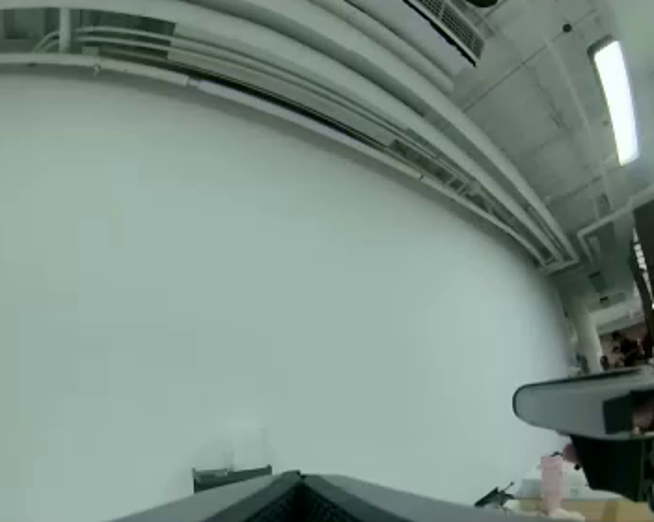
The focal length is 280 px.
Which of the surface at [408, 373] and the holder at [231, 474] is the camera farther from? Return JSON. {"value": "surface at [408, 373]"}
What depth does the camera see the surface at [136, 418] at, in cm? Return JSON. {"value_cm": 48.3}
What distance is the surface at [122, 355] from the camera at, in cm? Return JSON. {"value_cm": 53.7}
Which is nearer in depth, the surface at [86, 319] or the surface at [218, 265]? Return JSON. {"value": "surface at [86, 319]"}
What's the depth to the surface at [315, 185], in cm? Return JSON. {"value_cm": 123.9}
